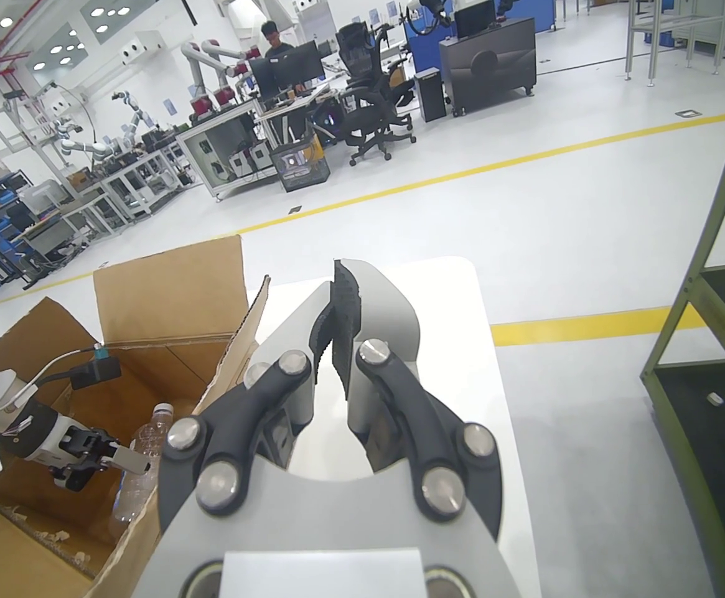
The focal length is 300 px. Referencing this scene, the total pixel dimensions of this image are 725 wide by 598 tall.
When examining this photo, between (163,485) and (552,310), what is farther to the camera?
(552,310)

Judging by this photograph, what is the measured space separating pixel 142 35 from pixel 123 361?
6733 millimetres

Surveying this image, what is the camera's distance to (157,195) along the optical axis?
4.348 m

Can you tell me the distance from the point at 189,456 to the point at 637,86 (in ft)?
12.729

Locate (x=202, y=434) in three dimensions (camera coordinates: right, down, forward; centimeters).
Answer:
(-3.8, 3.2, 6.8)

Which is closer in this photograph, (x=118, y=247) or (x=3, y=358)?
(x=3, y=358)

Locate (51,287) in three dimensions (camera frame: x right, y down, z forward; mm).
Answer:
(-3852, -130, 3216)

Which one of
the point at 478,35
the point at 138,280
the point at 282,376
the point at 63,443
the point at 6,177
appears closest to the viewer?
the point at 282,376

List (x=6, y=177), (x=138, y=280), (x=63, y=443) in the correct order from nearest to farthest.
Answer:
(x=63, y=443) → (x=138, y=280) → (x=6, y=177)

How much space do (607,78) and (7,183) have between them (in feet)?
24.522

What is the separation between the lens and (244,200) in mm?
3293

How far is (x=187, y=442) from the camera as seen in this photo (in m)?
0.065

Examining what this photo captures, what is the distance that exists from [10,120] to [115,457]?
7.029 m

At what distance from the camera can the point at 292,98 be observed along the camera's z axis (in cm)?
296.5

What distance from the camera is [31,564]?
19.6 centimetres

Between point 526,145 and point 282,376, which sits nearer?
point 282,376

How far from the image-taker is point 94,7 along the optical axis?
4092 millimetres

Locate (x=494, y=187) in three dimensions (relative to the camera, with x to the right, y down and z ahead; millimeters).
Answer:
(836, -712, 1944)

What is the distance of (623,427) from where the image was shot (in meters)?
0.852

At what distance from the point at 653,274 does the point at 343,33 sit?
3.284 meters

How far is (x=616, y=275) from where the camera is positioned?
3.971 feet

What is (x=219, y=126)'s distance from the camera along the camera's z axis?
323.3 centimetres

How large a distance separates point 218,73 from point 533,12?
466.6cm
